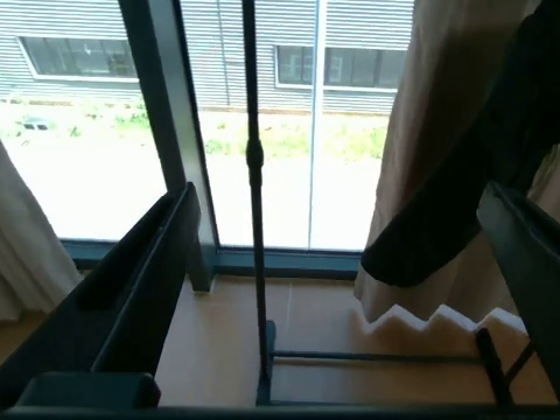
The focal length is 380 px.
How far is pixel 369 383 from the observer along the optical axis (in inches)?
45.92

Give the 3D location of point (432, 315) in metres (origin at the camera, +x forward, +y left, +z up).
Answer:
(1.333, -0.552, -0.382)

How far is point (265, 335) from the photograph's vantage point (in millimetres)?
1027

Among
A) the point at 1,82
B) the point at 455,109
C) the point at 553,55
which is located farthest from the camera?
the point at 1,82

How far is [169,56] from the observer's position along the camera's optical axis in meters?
0.959

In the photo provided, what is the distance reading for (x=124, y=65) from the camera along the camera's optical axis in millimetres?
1086

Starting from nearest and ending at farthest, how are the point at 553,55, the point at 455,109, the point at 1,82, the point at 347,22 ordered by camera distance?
the point at 553,55, the point at 455,109, the point at 347,22, the point at 1,82

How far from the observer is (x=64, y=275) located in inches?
52.33

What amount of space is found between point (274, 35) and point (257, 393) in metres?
1.009

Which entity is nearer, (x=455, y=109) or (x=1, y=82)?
(x=455, y=109)

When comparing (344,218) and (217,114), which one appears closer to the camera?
(217,114)

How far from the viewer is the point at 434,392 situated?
1.130 metres

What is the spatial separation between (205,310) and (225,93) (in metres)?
0.754

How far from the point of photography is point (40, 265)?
123.3cm

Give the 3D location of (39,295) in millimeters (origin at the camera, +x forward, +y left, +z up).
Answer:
(1330, 796, -285)

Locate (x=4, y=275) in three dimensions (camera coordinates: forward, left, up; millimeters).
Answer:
(1274, 867, -208)

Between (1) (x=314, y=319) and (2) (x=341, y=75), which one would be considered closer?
(2) (x=341, y=75)

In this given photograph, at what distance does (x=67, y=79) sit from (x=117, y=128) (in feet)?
0.595

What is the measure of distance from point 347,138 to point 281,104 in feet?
0.753

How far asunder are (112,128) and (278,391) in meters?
0.957

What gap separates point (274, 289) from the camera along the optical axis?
4.751 feet

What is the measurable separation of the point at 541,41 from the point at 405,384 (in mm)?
1045

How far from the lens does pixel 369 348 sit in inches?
49.26
